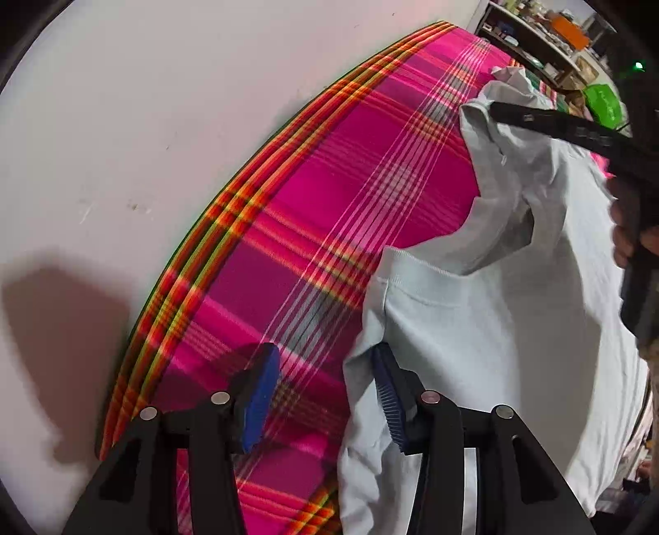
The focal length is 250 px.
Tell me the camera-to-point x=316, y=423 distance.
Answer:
About 11.5cm
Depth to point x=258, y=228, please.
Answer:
About 13.1cm
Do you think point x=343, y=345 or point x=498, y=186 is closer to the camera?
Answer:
Point x=343, y=345
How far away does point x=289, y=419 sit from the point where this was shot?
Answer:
About 11.5cm
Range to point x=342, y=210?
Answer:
About 13.6cm
